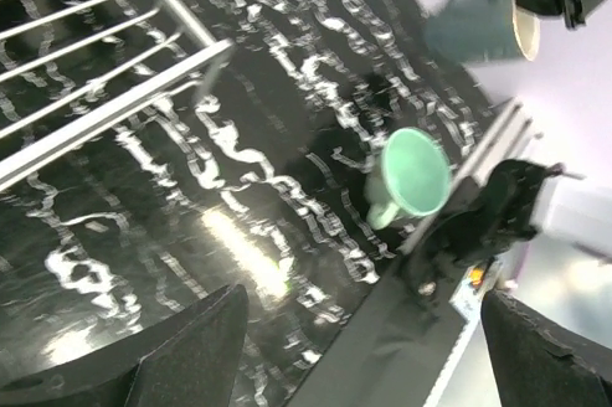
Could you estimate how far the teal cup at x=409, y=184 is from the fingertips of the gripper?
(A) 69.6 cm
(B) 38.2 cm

B

